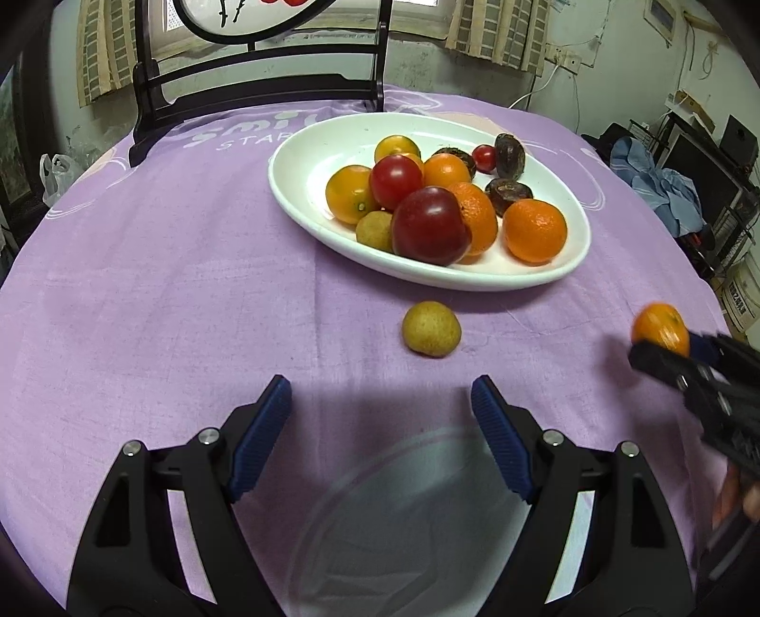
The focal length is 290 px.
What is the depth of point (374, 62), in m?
0.279
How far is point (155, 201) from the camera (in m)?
0.192
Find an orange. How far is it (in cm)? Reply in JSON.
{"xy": [534, 230], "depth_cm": 15.6}
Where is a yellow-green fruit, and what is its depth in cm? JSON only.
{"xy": [431, 331], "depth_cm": 12.6}
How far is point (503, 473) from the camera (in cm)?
7.6
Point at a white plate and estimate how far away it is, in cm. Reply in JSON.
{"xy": [304, 161], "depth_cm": 21.7}
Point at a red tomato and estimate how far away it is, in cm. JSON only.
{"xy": [394, 176], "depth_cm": 13.7}
